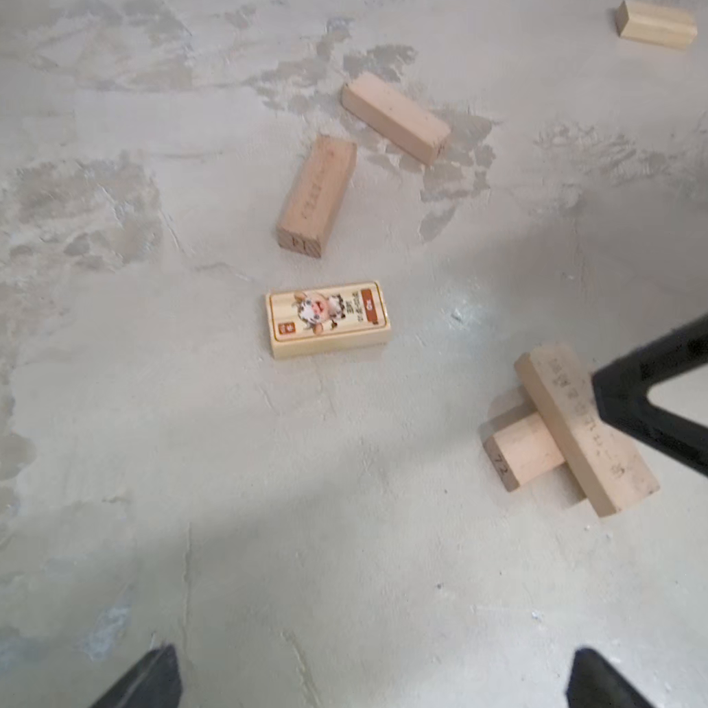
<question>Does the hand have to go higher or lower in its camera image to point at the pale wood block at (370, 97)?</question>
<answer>up</answer>
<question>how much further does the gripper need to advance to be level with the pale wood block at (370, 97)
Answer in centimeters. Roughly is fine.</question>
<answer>28</answer>
